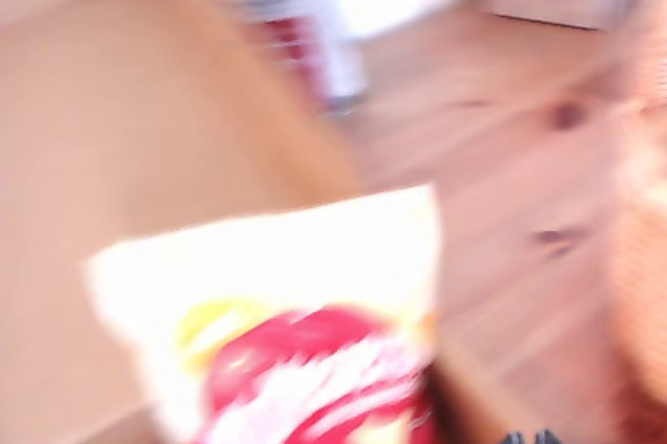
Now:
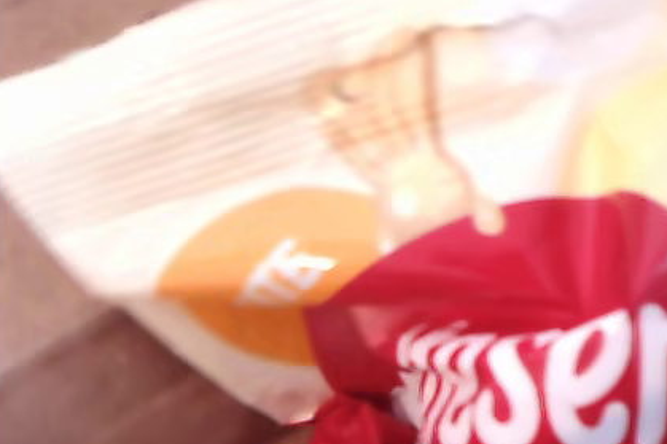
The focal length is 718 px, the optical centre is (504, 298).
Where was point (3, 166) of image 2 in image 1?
[141, 346]
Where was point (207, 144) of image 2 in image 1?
[214, 337]
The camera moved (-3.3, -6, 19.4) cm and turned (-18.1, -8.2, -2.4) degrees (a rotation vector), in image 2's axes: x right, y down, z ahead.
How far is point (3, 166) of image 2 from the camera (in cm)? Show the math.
Same point in image 1: (141, 346)
Lens distortion: small
Corrected for the turn = (141, 346) rotated by (18.1, 8.2, 2.4) degrees = (257, 106)
Shift in x = 257 − 3 = 254 px
Pixels from centre = 257 − 504 = -247 px
Depth = (focal length × move right − pixels from centre × move ahead) ÷ shift = (718 × (-3.3) − (-247) × 19.4) ÷ 254 = (-2369.4 − (-4791.8)) ÷ 254 = 2422.4 ÷ 254 = 9.5 cm
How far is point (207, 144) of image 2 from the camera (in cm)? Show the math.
Same point in image 1: (214, 337)
Lens distortion: small
Corrected for the turn = (214, 337) rotated by (18.1, 8.2, 2.4) degrees = (324, 99)
Shift in x = 324 − 207 = 117 px
Pixels from centre = 324 − 504 = -180 px
Depth = (focal length × move right − pixels from centre × move ahead) ÷ shift = (718 × (-3.3) − (-180) × 19.4) ÷ 117 = (-2369.4 − (-3492)) ÷ 117 = 1122.6 ÷ 117 = 9.6 cm
